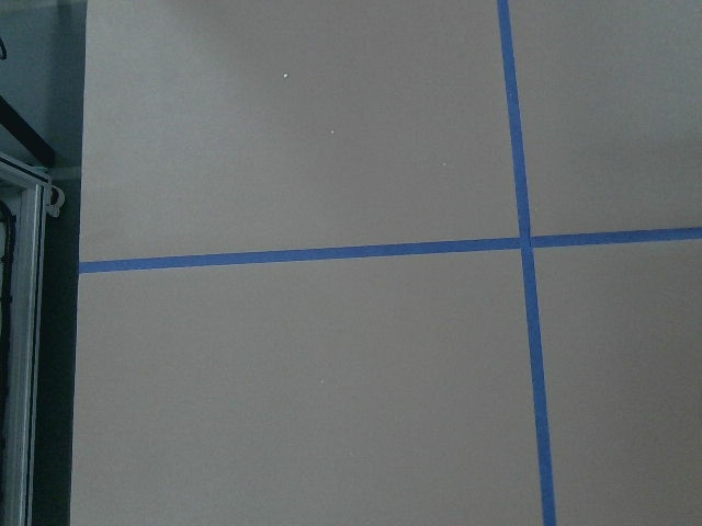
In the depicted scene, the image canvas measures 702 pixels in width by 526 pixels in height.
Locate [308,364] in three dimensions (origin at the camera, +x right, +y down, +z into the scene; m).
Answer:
(-0.033, 0.078, 0.402)

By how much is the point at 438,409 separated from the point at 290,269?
6.30 inches

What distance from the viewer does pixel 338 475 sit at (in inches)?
15.22

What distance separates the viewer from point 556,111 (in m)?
0.416

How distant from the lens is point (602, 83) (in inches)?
16.36

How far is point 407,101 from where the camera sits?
1.410ft

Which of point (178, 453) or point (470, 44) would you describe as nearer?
point (178, 453)

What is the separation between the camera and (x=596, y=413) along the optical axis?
0.375 meters

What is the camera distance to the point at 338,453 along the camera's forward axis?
0.389 meters

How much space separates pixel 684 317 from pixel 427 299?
191 mm

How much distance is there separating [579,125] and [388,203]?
0.166m

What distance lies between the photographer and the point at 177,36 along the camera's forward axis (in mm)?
461

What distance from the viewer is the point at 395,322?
1.314 ft

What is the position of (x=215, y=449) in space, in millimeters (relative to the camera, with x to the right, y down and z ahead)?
(-106, 145, 399)

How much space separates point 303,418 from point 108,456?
6.35 inches

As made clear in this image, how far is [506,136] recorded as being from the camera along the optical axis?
1.366 feet

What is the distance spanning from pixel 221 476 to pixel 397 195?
26.2 centimetres

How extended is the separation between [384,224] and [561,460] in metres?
0.222

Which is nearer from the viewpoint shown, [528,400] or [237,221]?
[528,400]

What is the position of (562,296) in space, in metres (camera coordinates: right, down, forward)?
(0.162, 0.024, 0.391)

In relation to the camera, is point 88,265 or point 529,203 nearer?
point 529,203
